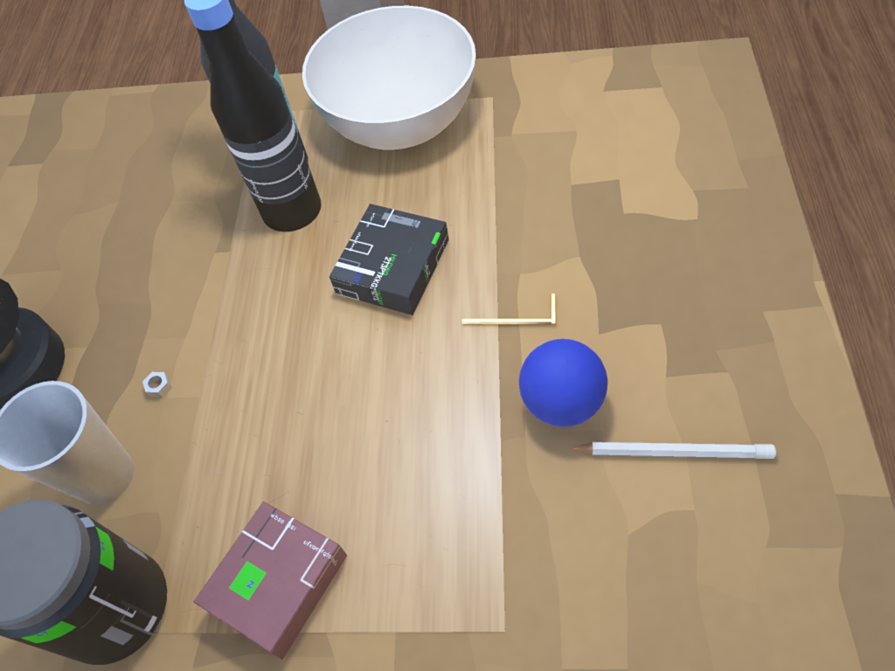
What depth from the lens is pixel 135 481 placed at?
0.62 metres

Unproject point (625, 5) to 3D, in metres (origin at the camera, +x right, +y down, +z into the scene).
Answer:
(0.510, -0.946, 2.209)

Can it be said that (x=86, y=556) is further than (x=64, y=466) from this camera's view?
No

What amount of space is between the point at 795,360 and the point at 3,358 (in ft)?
2.12

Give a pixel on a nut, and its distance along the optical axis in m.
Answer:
(153, 381), 0.660 m

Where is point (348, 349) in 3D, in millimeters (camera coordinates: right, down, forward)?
(-85, 12, 662)

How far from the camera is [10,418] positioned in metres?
0.56

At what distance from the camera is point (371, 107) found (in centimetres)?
81.2

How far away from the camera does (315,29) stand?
2.29 meters

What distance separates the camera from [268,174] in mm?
672

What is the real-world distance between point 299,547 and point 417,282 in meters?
0.24

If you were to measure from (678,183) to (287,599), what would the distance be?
0.50m

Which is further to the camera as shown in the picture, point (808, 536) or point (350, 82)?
point (350, 82)

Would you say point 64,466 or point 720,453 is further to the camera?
point 720,453

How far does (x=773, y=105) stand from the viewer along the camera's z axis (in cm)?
194.6

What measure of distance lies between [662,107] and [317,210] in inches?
14.16

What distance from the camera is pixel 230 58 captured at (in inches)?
23.10

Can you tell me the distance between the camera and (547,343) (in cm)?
57.9
